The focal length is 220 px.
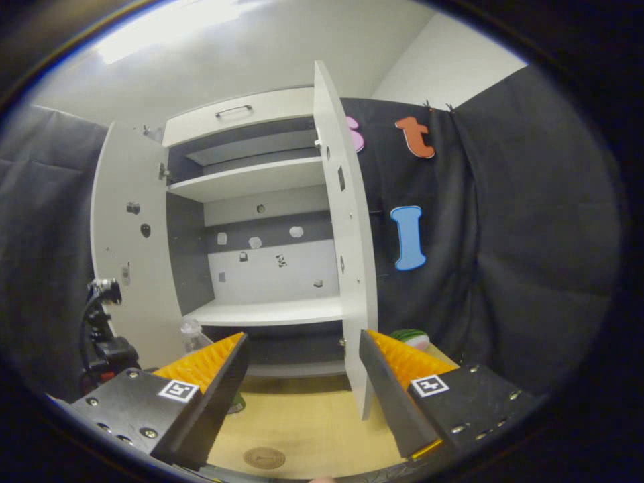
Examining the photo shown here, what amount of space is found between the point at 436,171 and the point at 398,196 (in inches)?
11.15

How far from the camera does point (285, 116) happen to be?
0.506 meters

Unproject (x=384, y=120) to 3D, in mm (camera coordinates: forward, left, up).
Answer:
(875, -321, 673)

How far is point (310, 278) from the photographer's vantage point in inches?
31.81

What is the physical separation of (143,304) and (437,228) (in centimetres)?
114.0

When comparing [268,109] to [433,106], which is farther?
[433,106]

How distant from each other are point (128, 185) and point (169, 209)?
196 mm

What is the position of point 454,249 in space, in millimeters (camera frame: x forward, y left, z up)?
(911, -651, -41)

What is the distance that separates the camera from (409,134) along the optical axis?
88.5 cm

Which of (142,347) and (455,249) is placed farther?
(455,249)

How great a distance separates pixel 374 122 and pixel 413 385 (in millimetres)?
1101

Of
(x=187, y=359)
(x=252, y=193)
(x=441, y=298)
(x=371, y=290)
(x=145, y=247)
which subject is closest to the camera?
(x=187, y=359)

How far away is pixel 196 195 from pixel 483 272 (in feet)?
4.403

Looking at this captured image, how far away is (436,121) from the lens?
2.927ft

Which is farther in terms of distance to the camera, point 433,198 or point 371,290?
point 433,198

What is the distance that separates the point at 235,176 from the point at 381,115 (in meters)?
0.823

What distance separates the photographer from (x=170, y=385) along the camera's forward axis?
5.4 cm

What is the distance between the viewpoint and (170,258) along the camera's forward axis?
1.618 feet

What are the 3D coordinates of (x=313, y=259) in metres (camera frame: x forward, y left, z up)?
(0.807, 0.031, -0.076)

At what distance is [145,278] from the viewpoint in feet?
1.190

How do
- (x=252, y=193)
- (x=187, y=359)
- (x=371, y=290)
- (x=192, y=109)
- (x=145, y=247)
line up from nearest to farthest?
(x=187, y=359) < (x=371, y=290) < (x=145, y=247) < (x=192, y=109) < (x=252, y=193)

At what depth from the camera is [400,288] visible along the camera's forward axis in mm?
928

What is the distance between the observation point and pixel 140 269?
0.351 meters
